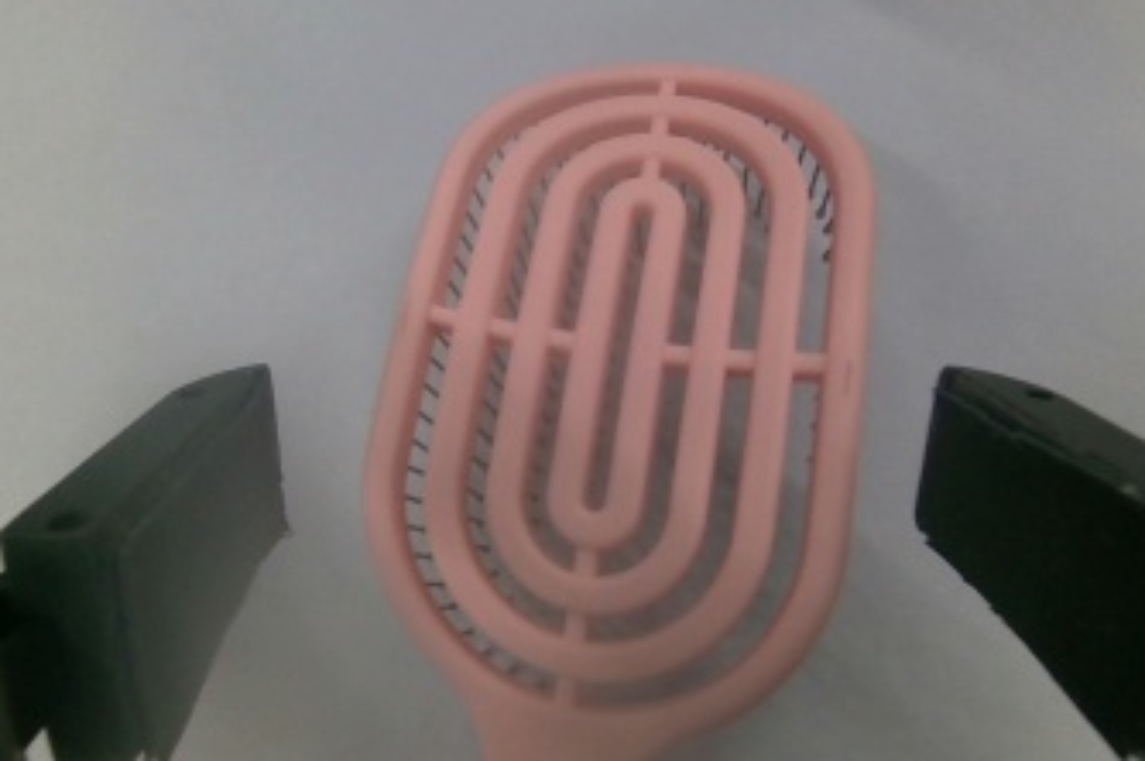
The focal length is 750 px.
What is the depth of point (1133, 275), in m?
0.143
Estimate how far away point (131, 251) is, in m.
0.173
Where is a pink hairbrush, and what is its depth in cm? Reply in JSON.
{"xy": [625, 320], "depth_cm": 12.6}
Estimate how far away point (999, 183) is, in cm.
15.1
